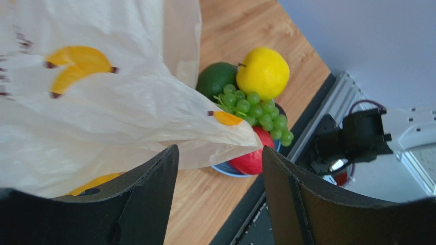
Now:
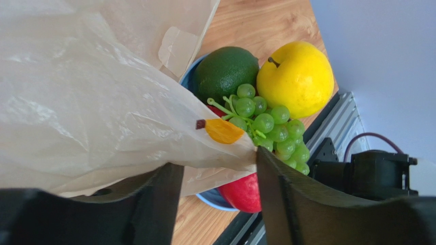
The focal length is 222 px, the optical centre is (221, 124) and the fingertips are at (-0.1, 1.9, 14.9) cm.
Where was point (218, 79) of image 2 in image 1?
[209, 86]
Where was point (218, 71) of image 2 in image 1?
[209, 81]
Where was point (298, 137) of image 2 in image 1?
[272, 111]
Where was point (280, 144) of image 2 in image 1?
[259, 118]
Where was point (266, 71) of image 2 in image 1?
[239, 72]
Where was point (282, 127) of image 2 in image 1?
[257, 106]
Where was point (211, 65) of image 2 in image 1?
[204, 78]
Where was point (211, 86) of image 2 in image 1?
[206, 91]
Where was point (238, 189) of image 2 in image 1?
[244, 159]
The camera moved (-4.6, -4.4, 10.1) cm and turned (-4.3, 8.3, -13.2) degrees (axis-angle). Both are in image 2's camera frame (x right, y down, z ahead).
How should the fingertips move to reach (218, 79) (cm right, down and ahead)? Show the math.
In image 1: (209, 86)
Lens distortion: small
With the camera's turn undone = (209, 86) rotated by (4.3, -8.3, 13.2) degrees = (187, 62)
Shift in x = 187 − 218 = -31 px
Pixels from centre = 187 − 221 = -34 px
Depth = (focal length × move right − pixels from centre × move ahead) / shift = (222 × (-4.6) − (-34) × 10.1) / (-31) = (-1021.2 − (-343.4)) / (-31) = -677.8 / (-31) = 21.9 cm
Right of the camera = (x − centre x) × depth / focal length = (218 − 221) × 21.9 / 222 = -0.3 cm
Down from the camera = (y − centre y) × depth / focal length = (79 − 124) × 21.9 / 222 = -4.4 cm
Offset = (right, down, depth) − fingertips = (-0.3, -4.4, 21.9) − (-0.1, 1.9, 14.9) = (-0.2, -6.3, 7.0) cm
Between the fingers? no
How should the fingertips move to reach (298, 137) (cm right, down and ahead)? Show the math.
In image 1: (272, 111)
Lens distortion: small
With the camera's turn undone = (272, 111) rotated by (4.3, -8.3, 13.2) degrees = (243, 103)
Shift in x = 243 − 298 = -55 px
Pixels from centre = 243 − 221 = 22 px
Depth = (focal length × move right − pixels from centre × move ahead) / shift = (222 × (-4.6) − 22 × 10.1) / (-55) = (-1021.2 − 222.2) / (-55) = -1243.4 / (-55) = 22.6 cm
Right of the camera = (x − centre x) × depth / focal length = (298 − 221) × 22.6 / 222 = 7.8 cm
Down from the camera = (y − centre y) × depth / focal length = (137 − 124) × 22.6 / 222 = 1.3 cm
Offset = (right, down, depth) − fingertips = (7.8, 1.3, 22.6) − (-0.1, 1.9, 14.9) = (7.9, -0.6, 7.7) cm
Between the fingers? no
